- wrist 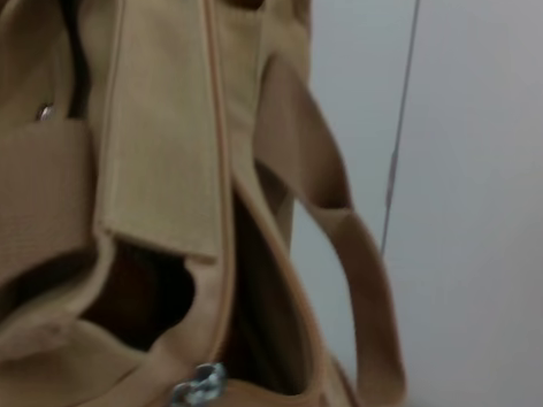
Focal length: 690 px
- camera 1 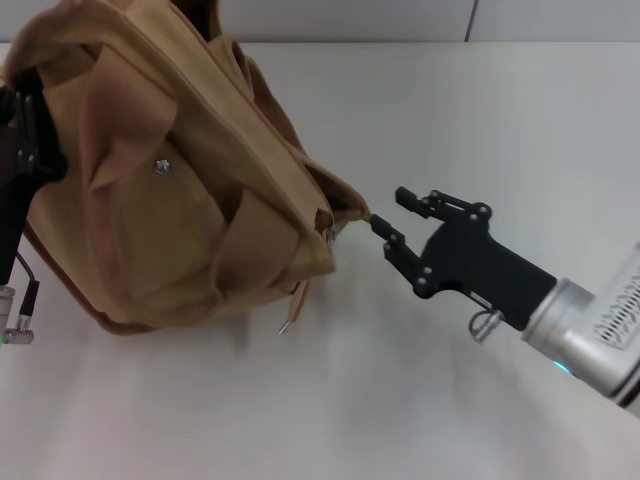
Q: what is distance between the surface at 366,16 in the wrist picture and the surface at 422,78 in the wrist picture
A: 3.0 inches
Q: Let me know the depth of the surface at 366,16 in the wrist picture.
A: 24.6 inches
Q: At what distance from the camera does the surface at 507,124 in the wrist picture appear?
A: 22.4 inches
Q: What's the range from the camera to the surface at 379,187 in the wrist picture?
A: 25.1 inches
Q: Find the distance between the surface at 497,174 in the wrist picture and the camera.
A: 22.9 inches
